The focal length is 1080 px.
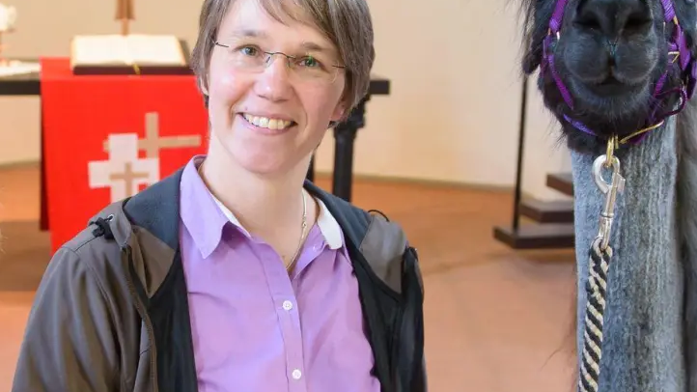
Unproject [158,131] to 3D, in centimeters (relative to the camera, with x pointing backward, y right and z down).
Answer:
(-445, -79, -27)

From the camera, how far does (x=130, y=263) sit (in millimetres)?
1242

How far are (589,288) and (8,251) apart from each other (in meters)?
4.35

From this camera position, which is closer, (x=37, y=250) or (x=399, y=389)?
(x=399, y=389)

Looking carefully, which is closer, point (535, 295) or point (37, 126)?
point (535, 295)

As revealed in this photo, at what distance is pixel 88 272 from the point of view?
4.01ft

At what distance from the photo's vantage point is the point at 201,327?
1.28 m

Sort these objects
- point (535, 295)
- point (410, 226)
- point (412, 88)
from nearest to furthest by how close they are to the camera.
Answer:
point (535, 295), point (410, 226), point (412, 88)

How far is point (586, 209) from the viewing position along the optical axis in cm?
165

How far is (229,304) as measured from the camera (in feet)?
4.24

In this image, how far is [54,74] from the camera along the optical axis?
4526 mm

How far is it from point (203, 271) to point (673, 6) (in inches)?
30.9

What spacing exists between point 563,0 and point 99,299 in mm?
787

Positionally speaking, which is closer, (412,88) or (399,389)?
(399,389)

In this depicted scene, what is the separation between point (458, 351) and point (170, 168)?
56.0 inches

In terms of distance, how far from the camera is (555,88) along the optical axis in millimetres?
1602

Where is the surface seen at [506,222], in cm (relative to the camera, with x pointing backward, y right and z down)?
(-653, 93, 16)

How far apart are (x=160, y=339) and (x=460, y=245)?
15.8 feet

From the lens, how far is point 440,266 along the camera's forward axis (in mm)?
5534

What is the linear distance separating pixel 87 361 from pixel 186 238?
0.20 meters

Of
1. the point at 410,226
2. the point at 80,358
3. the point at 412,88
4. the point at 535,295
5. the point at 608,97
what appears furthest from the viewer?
the point at 412,88

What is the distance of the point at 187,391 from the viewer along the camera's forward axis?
124cm

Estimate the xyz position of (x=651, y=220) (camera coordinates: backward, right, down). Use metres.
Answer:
(-1.60, 0.43, 0.04)
